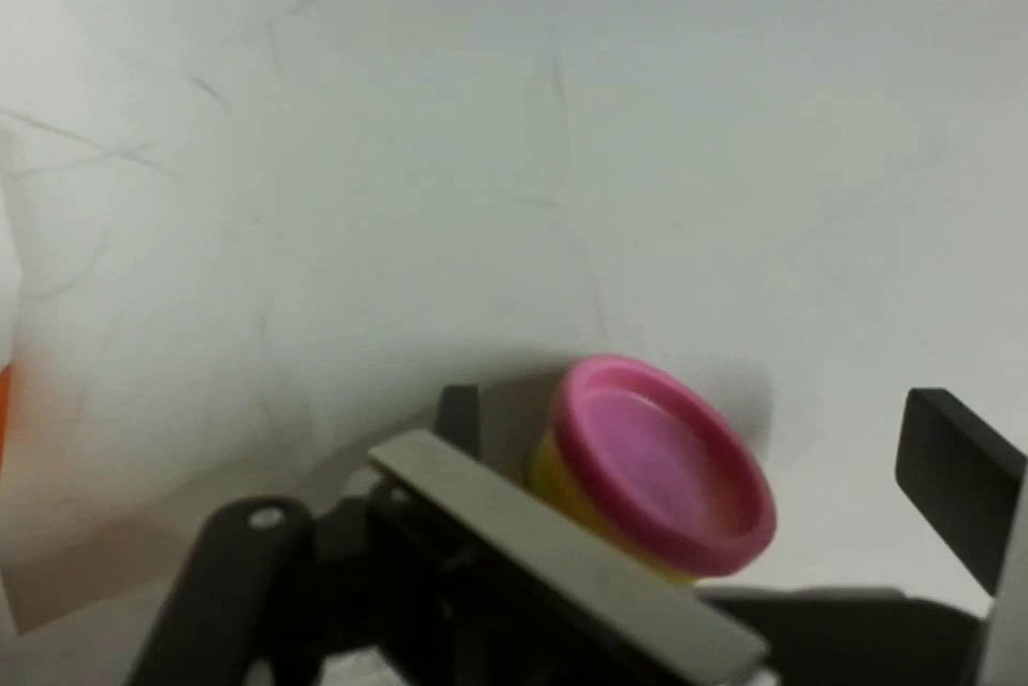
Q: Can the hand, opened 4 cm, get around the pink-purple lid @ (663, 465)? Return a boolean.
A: false
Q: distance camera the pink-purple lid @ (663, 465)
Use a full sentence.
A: In camera coordinates, the pink-purple lid @ (663, 465) has a depth of 170 mm.
